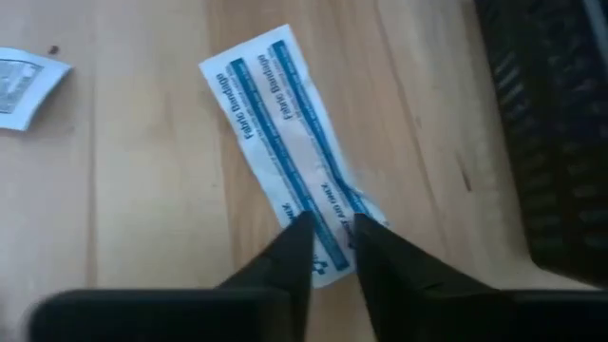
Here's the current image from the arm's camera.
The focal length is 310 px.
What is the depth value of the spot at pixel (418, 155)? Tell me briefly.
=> Around 4.4 inches.
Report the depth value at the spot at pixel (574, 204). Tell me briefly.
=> About 3.4 inches from the camera.
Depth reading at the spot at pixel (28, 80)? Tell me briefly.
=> Maybe 4.0 inches.
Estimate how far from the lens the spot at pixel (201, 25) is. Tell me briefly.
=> Roughly 4.5 inches.
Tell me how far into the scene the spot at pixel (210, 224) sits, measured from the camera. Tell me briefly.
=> Somewhere near 3.8 inches.
